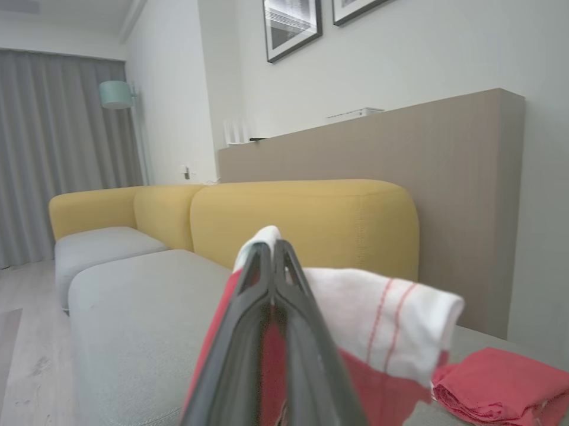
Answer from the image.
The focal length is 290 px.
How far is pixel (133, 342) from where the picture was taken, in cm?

62.7 cm

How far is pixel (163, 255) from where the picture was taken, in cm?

136.3 cm

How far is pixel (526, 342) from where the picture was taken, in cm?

95.4 cm

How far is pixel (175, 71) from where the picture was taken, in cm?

212.6 cm

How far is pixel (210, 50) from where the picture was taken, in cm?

179.5 cm

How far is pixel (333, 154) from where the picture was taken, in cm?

114.6 cm

